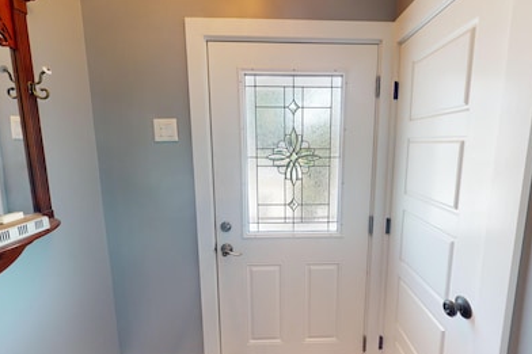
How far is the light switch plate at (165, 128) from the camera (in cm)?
140.1
